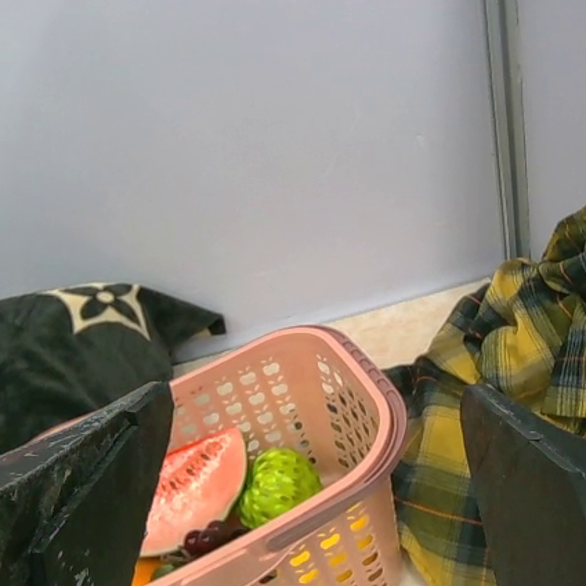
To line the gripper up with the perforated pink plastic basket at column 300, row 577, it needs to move sixteen millimetres to the left.
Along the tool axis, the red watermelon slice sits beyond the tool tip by one hundred fifteen millimetres.
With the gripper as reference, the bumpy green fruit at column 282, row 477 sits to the left.
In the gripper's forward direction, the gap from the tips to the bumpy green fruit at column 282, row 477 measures one hundred fifteen millimetres.
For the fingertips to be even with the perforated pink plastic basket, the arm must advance nineteen millimetres.
